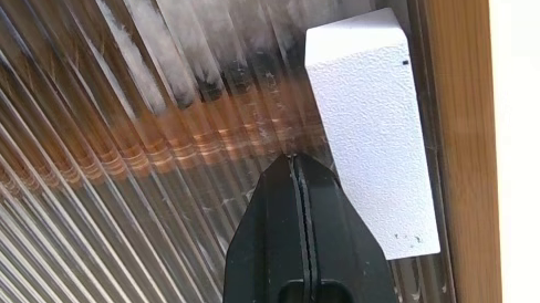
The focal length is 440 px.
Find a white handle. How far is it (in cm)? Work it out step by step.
Position in the image: (373, 128)
Edge pixels: (329, 144), (421, 129)
Apparent span = sqrt((421 - 329)^2 + (144 - 129)^2) = 93 px
True span: about 1.8 cm
Distance = focal length * true span / apparent span = 440 * 1.8 / 93 = 8.5 cm
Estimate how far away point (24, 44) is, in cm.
9.6
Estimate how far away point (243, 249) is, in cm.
7.5
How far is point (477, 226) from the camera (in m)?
0.108
